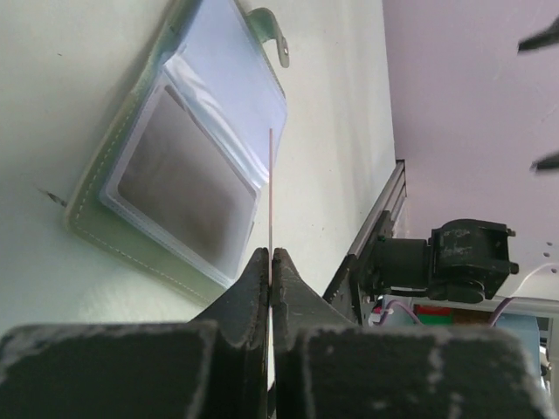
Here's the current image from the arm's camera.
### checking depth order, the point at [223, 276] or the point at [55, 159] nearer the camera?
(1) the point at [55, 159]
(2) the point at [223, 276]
(1) the point at [55, 159]

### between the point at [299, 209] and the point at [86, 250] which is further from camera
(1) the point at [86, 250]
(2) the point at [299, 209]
(2) the point at [299, 209]

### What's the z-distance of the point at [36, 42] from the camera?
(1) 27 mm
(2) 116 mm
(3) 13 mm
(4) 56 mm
(2) 116 mm

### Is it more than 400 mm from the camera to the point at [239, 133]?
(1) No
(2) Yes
(1) No

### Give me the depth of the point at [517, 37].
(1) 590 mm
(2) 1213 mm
(1) 590 mm

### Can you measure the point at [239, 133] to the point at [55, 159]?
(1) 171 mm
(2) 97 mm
(2) 97 mm

